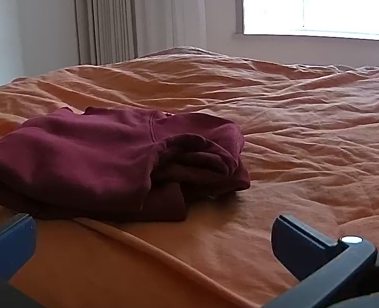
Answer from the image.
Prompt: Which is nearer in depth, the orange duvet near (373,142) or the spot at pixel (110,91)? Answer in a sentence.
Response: The nearer one is the orange duvet near (373,142).

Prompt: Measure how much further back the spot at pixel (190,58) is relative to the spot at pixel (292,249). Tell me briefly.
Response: Approximately 30.1 inches.

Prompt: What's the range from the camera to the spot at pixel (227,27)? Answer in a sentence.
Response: The depth is 112.9 inches.

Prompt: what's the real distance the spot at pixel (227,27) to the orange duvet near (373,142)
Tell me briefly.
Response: approx 100.7 inches

